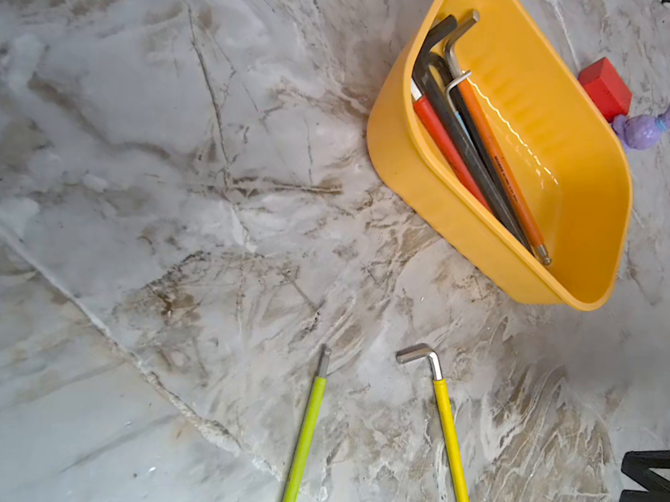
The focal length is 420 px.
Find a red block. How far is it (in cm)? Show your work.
Position in the image: (606, 89)
Edge pixels: (590, 65), (623, 114)
Apparent span = sqrt((623 - 590)**2 + (114 - 65)**2) = 59 px
Actual span ~ 6.1 cm
Distance = focal length * actual span / apparent span = 420 * 6.1 / 59 = 43.4 cm
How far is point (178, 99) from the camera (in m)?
0.247
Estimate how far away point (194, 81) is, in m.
0.254
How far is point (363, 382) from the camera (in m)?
0.296
